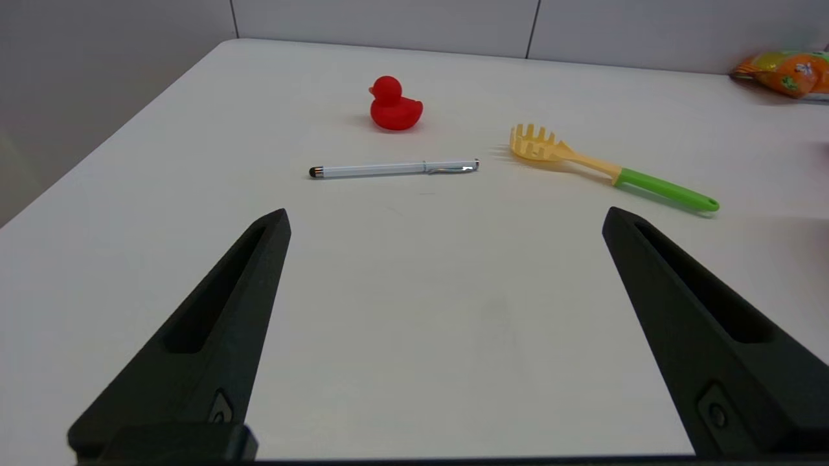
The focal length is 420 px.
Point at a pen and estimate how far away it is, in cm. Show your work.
Pixel: (394, 169)
Endpoints: (309, 173), (478, 166)
Size in pixels = sqrt((478 - 309)^2 + (173 - 166)^2) = 169 px
Real size: about 14.0 cm
Depth = focal length * real size / size in pixels = 420 * 14.0 / 169 = 34.8 cm
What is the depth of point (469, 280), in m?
0.259
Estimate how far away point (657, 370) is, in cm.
21.9
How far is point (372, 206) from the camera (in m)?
0.310
